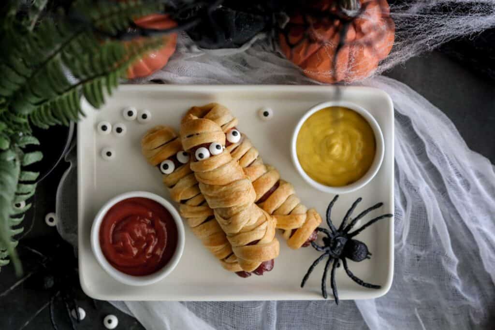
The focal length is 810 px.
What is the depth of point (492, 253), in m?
0.685
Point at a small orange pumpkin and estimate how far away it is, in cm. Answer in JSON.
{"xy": [157, 54], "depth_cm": 61.8}
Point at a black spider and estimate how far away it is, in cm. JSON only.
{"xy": [342, 247], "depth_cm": 64.0}
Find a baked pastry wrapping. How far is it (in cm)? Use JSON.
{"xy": [229, 194], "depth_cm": 59.7}
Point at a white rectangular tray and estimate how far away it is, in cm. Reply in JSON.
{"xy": [272, 151], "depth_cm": 64.3}
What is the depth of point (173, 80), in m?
0.649
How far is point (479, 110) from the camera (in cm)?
69.5
